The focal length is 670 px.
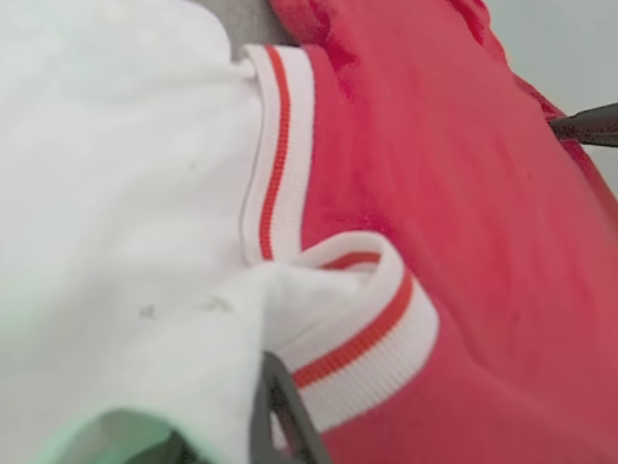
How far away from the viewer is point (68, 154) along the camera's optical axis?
0.12m

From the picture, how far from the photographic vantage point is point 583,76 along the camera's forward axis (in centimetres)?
68.0

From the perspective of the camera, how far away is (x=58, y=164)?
115mm

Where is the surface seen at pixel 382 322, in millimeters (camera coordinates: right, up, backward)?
(12, -16, -118)

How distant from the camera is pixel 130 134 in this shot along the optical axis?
129mm

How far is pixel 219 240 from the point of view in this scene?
134mm

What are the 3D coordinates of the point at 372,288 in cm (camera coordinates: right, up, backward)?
(1.1, -1.0, -11.9)

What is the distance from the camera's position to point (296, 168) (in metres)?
0.16

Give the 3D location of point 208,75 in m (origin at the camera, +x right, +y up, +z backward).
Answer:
(-0.023, 0.035, -0.150)

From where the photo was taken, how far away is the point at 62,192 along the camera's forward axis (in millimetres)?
113

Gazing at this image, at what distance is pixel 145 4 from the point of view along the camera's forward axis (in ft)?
0.47

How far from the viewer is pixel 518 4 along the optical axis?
0.60 m
